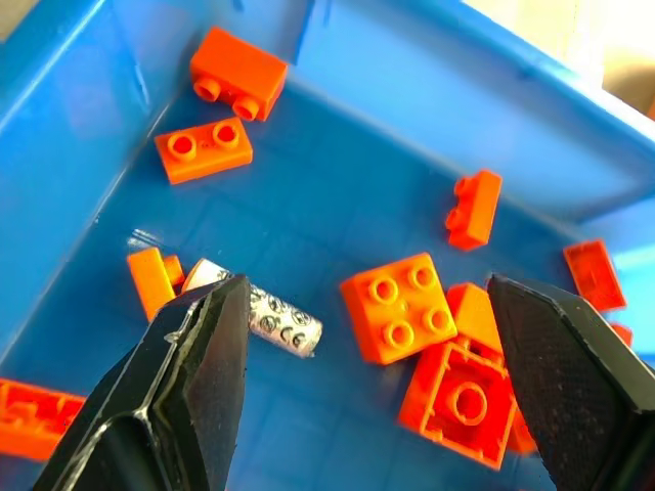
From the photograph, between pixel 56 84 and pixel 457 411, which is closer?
pixel 56 84

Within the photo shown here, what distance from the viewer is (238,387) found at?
0.284 feet

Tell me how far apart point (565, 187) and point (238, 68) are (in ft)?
0.446

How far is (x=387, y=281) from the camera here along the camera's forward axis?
0.138 metres

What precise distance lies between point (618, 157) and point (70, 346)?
0.631ft

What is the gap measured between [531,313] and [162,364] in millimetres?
69

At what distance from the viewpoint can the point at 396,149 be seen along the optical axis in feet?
0.572

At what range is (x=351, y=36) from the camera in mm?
136

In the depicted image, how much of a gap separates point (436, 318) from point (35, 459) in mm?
125

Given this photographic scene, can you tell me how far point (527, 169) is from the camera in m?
0.160

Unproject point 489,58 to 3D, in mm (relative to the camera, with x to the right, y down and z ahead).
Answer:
(52, -58, 123)

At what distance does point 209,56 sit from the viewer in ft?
0.467

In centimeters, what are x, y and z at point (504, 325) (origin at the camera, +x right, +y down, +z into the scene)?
(4.2, 1.9, 9.4)

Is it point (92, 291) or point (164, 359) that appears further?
point (92, 291)

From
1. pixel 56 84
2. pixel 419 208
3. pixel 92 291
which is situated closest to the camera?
pixel 56 84

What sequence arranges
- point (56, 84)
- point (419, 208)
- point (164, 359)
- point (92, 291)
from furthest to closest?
point (419, 208), point (92, 291), point (56, 84), point (164, 359)

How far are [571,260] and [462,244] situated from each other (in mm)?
57

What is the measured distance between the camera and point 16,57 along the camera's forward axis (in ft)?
0.289

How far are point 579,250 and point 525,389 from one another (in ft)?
0.404

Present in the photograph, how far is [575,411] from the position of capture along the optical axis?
67 millimetres

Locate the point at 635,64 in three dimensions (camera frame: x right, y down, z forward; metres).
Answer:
(0.171, -0.099, 0.218)

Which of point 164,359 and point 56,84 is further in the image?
point 56,84

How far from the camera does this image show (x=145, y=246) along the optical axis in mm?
135
